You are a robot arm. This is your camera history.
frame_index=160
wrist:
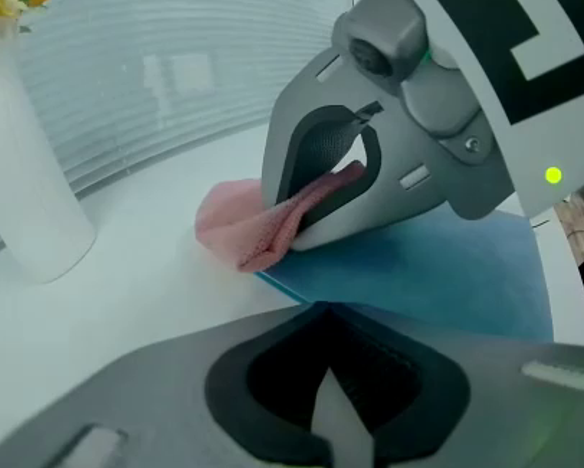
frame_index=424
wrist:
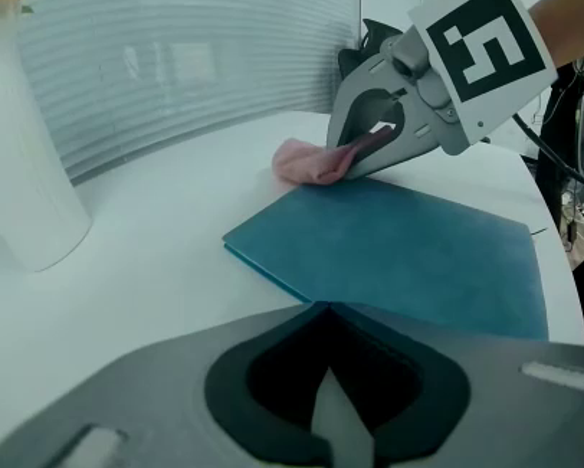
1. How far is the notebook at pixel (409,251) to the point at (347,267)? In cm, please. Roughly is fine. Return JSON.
{"result_cm": 5}
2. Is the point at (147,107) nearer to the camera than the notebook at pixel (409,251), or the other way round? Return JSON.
{"result": "notebook at pixel (409,251)"}
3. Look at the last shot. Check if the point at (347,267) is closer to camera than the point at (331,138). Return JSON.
{"result": true}
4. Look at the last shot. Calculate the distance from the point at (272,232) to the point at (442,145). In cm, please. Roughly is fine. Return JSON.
{"result_cm": 15}
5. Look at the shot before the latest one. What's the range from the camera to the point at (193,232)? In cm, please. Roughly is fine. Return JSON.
{"result_cm": 20}
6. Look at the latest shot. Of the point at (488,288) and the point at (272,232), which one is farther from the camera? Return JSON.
{"result": "point at (272,232)"}
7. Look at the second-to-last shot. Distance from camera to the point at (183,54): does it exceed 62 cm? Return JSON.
{"result": false}
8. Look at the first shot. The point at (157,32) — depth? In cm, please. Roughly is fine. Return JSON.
{"result_cm": 29}
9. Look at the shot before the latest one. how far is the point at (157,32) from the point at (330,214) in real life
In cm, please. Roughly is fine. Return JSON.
{"result_cm": 51}
